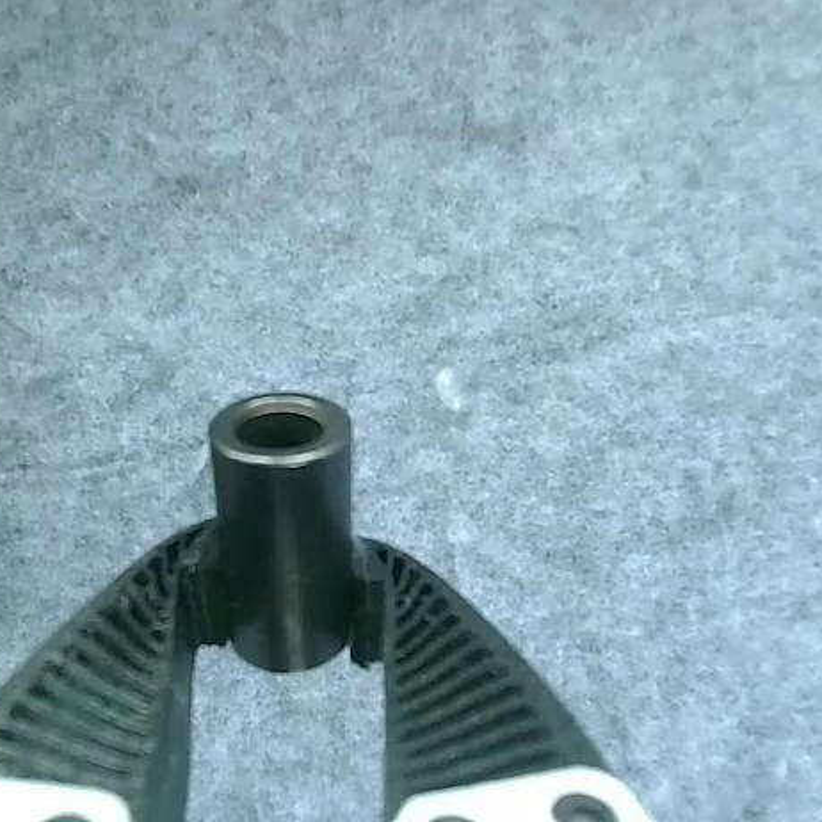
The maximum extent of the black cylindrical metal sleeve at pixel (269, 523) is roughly 0.039 metres.
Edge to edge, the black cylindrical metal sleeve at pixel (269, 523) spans 0.018 metres.
